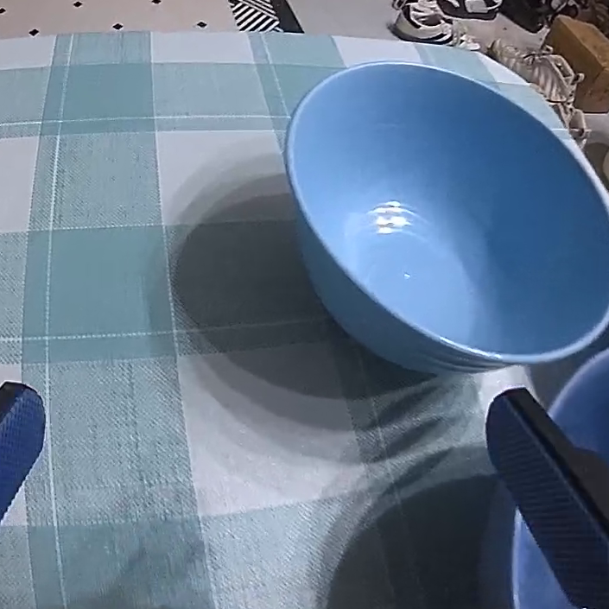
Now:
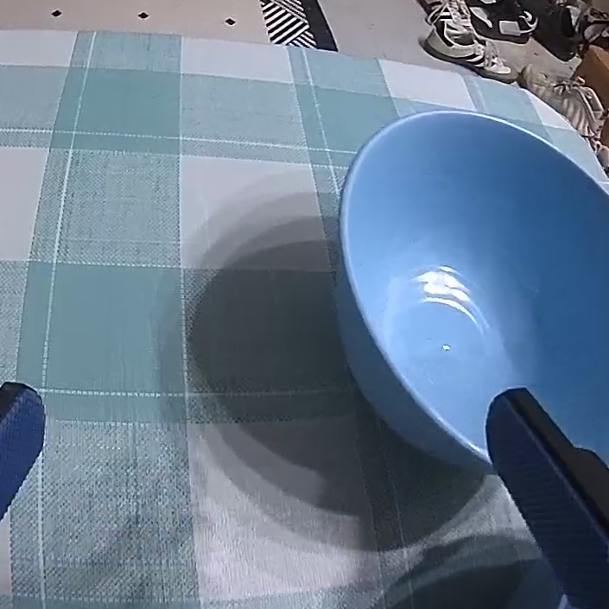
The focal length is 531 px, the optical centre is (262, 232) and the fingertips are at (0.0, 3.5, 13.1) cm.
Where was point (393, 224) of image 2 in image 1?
[341, 164]
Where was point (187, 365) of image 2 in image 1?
[173, 307]
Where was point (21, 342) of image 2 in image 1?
[25, 299]
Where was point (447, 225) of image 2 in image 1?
[393, 162]
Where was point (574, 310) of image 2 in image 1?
[519, 226]
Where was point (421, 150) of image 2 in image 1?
[361, 98]
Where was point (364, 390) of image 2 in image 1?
[336, 316]
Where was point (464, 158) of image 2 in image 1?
[405, 103]
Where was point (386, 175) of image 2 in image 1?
[328, 123]
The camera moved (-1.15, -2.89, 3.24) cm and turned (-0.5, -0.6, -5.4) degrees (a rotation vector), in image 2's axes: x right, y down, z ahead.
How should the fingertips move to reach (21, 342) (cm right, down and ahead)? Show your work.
In image 1: (25, 299)
Lens distortion: too large to triangulate
Depth ≈ 21.9 cm
Right of the camera ≈ -10.9 cm
Down from the camera ≈ 5.0 cm
Offset = (right, down, depth) - fingertips = (-10.9, 5.0, 21.9) - (0.0, 3.5, 13.1) = (-10.9, 1.5, 8.8) cm
Is that point where the fingertips would close? no
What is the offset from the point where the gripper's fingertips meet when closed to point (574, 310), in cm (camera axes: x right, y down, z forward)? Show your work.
In image 1: (519, 226)
Lens distortion: too large to triangulate
Depth ≈ 22.8 cm
Right of the camera ≈ 15.5 cm
Down from the camera ≈ 3.9 cm
Offset = (right, down, depth) - fingertips = (15.5, 3.9, 22.8) - (0.0, 3.5, 13.1) = (15.5, 0.4, 9.7) cm
Is that point where the fingertips would close? no
